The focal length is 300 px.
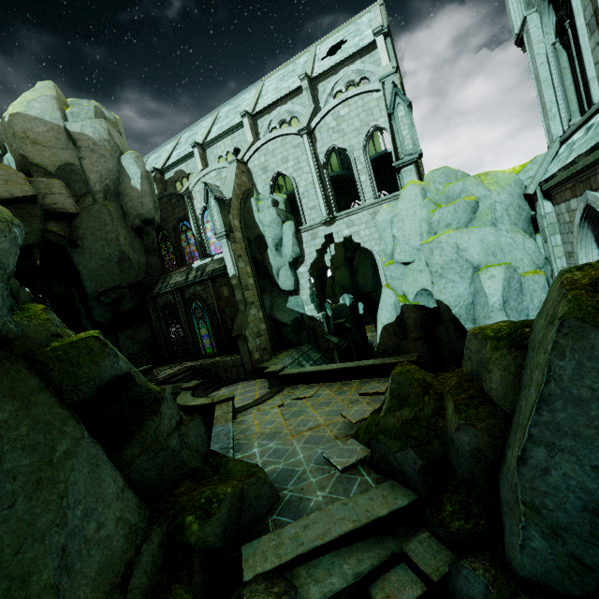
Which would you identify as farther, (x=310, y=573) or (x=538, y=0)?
(x=538, y=0)

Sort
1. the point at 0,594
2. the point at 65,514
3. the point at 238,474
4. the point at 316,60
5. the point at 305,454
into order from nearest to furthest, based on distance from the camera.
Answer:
the point at 0,594
the point at 65,514
the point at 238,474
the point at 305,454
the point at 316,60

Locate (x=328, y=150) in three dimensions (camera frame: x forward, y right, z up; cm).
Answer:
(2042, 195, 1018)

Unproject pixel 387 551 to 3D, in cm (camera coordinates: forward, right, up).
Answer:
(547, 162, -461)

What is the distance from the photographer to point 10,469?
4.04m

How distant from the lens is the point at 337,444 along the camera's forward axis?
902cm

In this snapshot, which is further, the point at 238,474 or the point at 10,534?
the point at 238,474

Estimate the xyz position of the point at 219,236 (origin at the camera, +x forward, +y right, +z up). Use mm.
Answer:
(19562, -5227, 4126)

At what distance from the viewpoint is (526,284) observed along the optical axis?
10320 mm

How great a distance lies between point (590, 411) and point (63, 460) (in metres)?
7.18

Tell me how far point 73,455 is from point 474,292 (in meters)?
12.4

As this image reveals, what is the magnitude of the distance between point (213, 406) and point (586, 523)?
13.0 m

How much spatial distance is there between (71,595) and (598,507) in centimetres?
653

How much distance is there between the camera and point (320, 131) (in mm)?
20625

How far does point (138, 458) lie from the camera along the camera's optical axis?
6418 mm

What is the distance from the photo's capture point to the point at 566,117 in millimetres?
9523

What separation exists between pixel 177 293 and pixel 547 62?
23074 millimetres

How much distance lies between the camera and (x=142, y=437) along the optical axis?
6.65 meters

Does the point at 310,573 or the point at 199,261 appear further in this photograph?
the point at 199,261

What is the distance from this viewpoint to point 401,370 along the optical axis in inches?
296

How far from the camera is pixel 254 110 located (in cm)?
2688

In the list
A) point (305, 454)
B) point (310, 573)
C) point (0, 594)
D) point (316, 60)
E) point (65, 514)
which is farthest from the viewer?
point (316, 60)

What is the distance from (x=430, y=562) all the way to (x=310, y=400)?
27.3 feet
